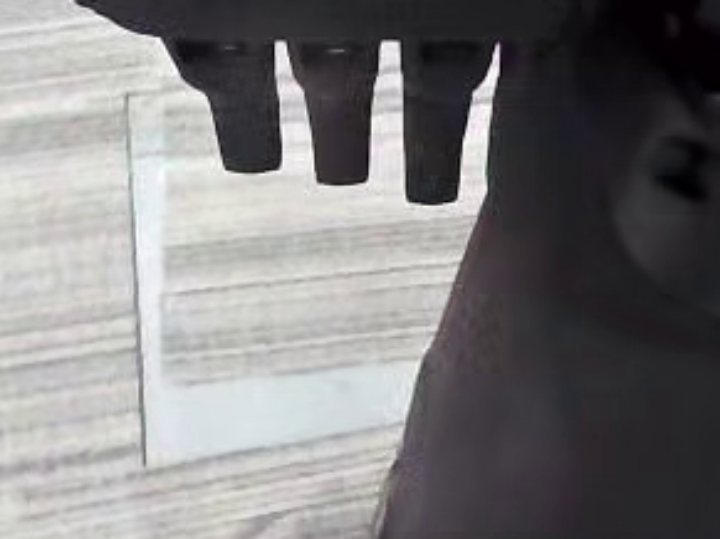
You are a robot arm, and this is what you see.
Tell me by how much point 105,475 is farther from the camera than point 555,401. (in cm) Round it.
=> around 51 cm
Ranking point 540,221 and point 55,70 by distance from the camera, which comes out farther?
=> point 55,70
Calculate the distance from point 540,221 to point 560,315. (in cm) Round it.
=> around 1 cm
